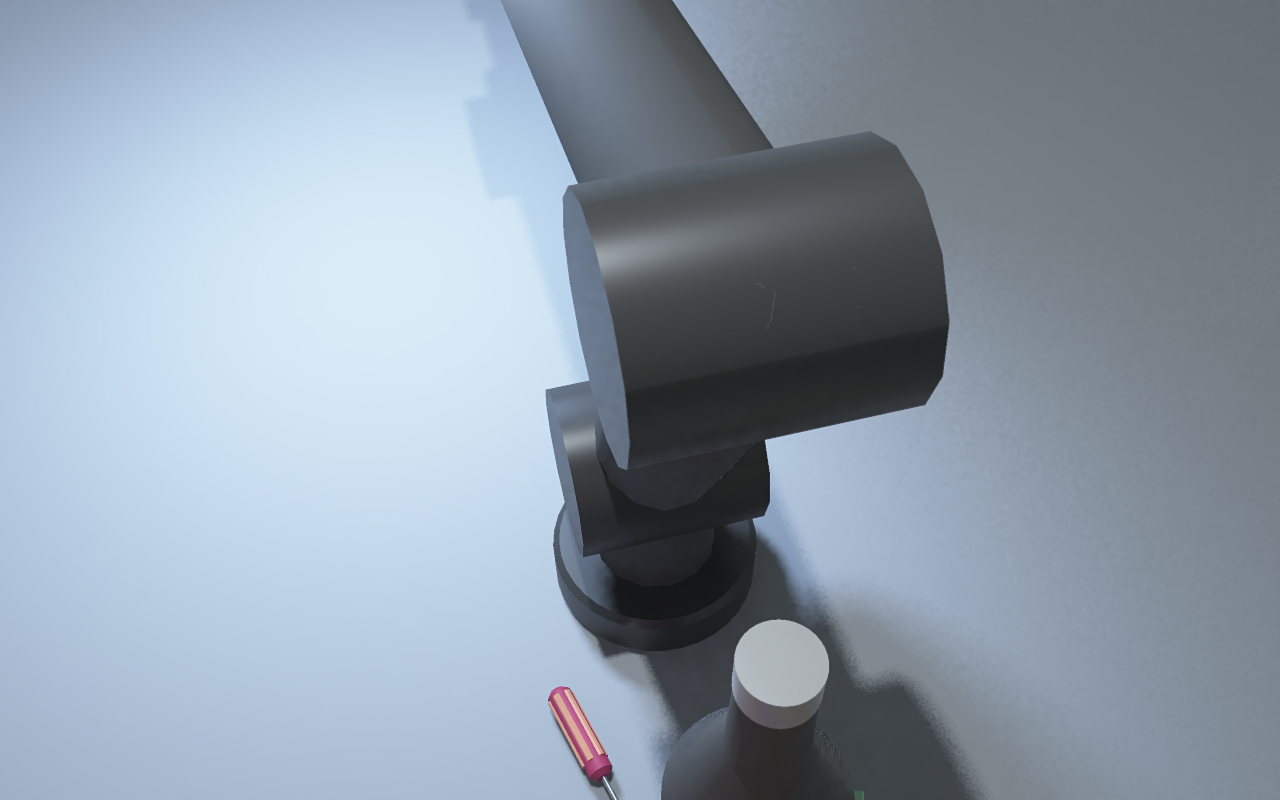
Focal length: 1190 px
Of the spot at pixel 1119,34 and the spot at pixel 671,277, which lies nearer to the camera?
the spot at pixel 671,277
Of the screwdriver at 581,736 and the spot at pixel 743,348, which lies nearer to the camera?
the spot at pixel 743,348
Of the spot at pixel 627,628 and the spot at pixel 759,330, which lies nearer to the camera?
the spot at pixel 759,330
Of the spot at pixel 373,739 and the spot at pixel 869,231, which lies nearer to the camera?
the spot at pixel 869,231
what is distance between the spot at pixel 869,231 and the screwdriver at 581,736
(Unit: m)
0.400 m
